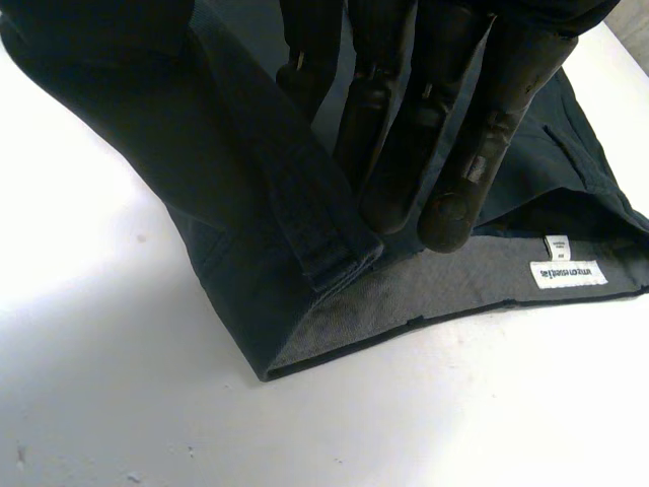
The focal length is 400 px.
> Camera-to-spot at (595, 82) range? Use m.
Around 0.499 m
